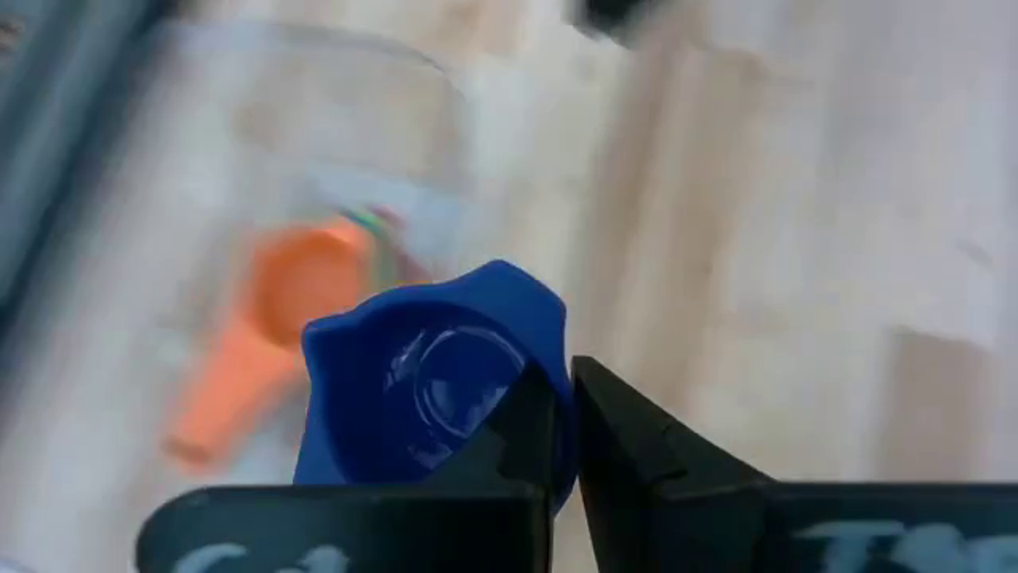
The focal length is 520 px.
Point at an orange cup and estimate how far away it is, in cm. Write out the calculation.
Position in the image: (309, 277)
Opposite edges: (177, 461), (347, 220)
Size in pixels = √((347 - 177)² + (461 - 220)²) = 295 px
Real size ≈ 13.2 cm
Distance from the camera = focal length × real size / size in pixels = 520 × 13.2 / 295 = 23.3 cm
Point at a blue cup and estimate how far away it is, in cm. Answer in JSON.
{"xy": [419, 358], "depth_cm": 12.8}
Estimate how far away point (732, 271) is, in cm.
27.5
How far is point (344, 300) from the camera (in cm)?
22.9
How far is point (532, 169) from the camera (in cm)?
30.2
